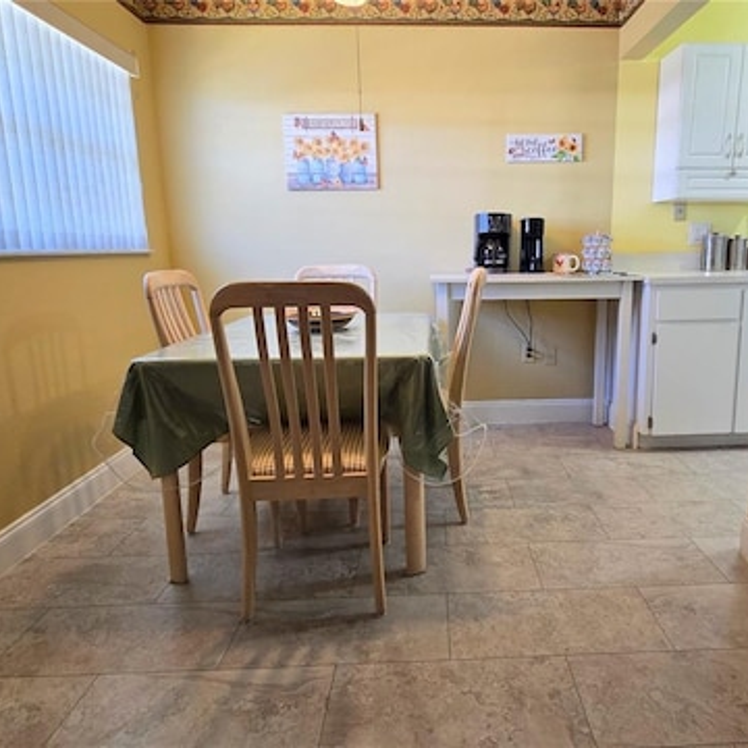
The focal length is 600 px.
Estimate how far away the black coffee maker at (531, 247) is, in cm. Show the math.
Edges: (531, 216), (530, 272)
Actual span ≈ 31.5 cm
Span in pixels = √((531 - 530)² + (272 - 216)²) = 56 px
Depth = focal length × actual span / span in pixels = 600 × 31.5 / 56 = 337.5 cm
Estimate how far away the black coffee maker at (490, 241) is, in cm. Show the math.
Edges: (493, 211), (492, 270)
Actual span ≈ 33.1 cm
Span in pixels = √((493 - 492)² + (270 - 211)²) = 59 px
Depth = focal length × actual span / span in pixels = 600 × 33.1 / 59 = 336.6 cm
